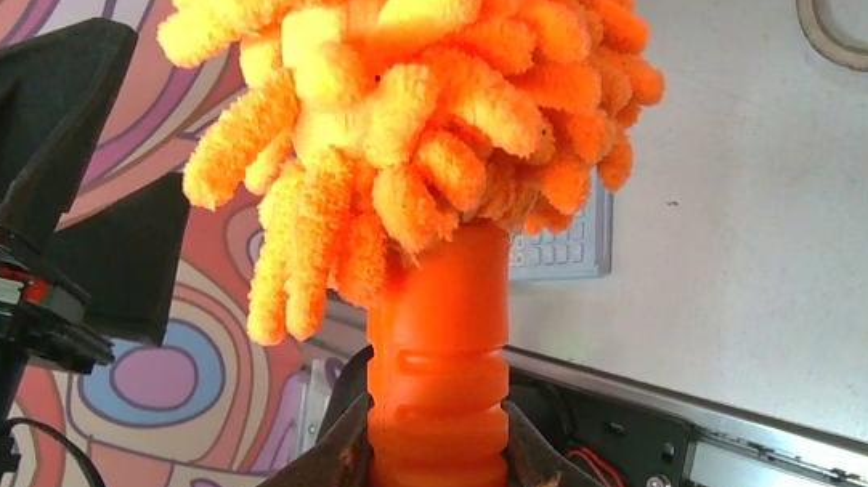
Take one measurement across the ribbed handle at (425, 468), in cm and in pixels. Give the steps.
Physical span ≈ 2.2 cm
Opposite edges: (373, 468), (506, 469)
Span in pixels = sqrt((506 - 373)^2 + (469 - 468)^2) = 133 px
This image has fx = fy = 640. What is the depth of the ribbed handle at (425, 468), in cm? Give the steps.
Depth = focal length * physical span / span in pixels = 640 * 2.2 / 133 = 10.6 cm
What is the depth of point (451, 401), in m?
0.10
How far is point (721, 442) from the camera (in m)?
0.33
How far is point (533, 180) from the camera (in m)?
0.10
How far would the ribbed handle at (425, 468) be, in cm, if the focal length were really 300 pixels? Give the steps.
Depth = focal length * physical span / span in pixels = 300 * 2.2 / 133 = 5.0 cm
